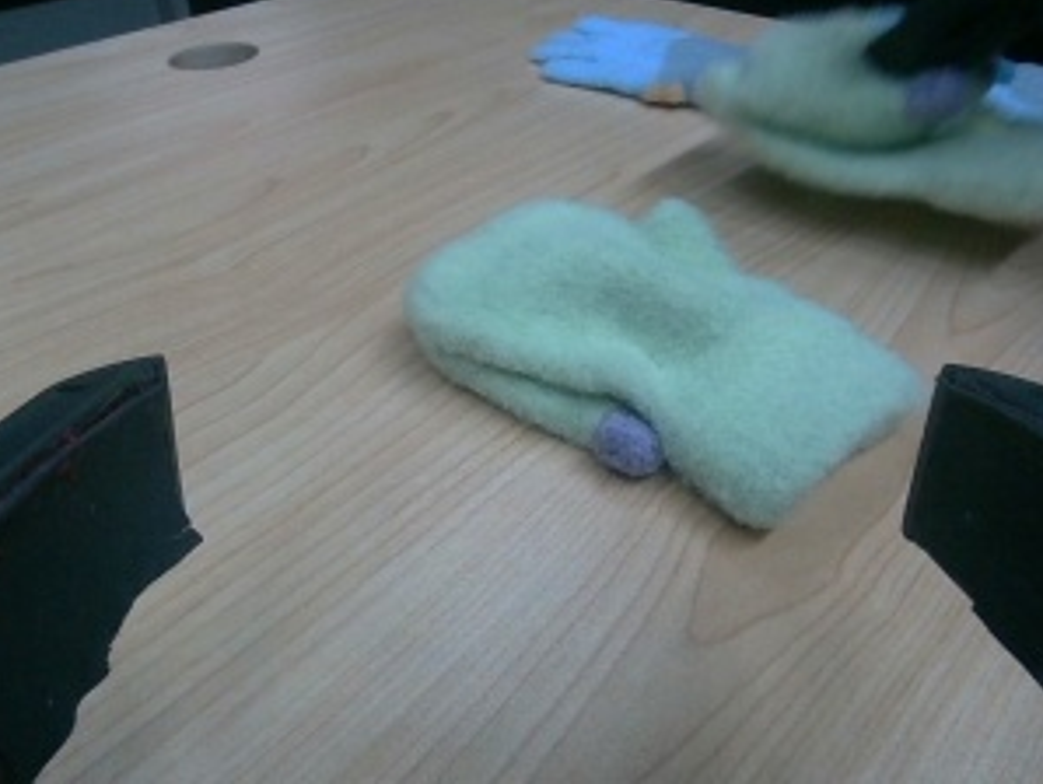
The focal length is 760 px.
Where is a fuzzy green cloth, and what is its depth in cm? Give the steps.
Location: (589, 316)
Edges: (469, 235), (851, 450)
Size in the image = sqrt((851 - 469)^2 + (450 - 235)^2) = 438 px
Real size ≈ 10.4 cm
Depth = focal length * real size / size in the image = 760 * 10.4 / 438 = 18.0 cm
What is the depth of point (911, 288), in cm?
22.3
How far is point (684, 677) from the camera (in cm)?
13.4
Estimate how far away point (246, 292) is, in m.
0.23
